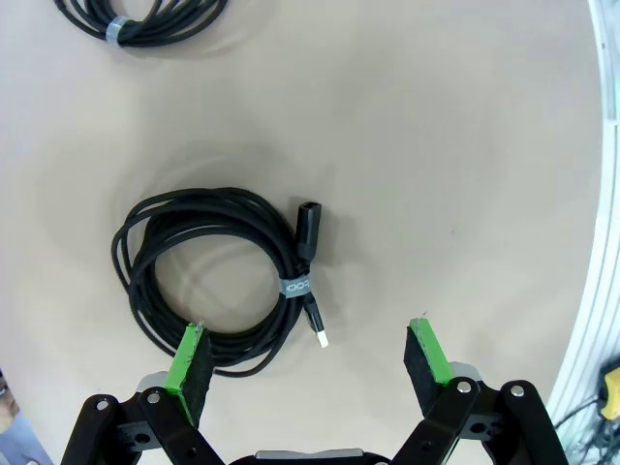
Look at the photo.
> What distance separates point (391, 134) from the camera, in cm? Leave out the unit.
19.6
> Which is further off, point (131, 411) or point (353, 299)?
point (353, 299)
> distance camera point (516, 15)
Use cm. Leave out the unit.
16.7
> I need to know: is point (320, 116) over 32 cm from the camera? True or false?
False.
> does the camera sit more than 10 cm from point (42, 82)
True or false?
True.
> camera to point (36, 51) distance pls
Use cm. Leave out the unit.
18.8
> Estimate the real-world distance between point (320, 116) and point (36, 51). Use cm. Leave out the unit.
23.6
